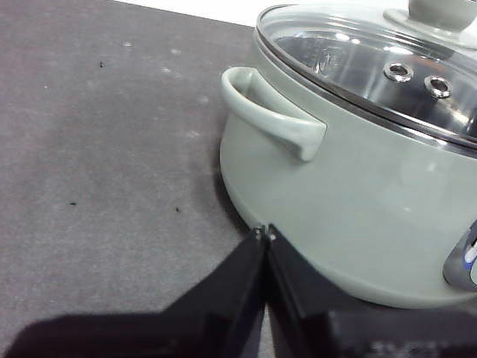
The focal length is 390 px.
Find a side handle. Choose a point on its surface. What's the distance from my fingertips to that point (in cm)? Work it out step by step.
Where the fingertips would meet: pixel (264, 237), depth ≈ 13.3 cm
Side handle: pixel (271, 115), depth ≈ 21.8 cm
Forward = object depth − fingertip depth = 21.8 − 13.3 = 8.5 cm
Right of the fingertips ≈ 0.4 cm
Down from the fingertips ≈ -5.1 cm
Distance = √(forward² + right² + down²) = √(8.5² + 0.4² + (-5.1)²) = 9.9 cm
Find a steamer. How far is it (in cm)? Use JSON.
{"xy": [371, 193], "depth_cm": 22.1}
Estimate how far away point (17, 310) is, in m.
0.217
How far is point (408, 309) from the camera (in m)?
0.261
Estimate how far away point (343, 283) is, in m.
0.253
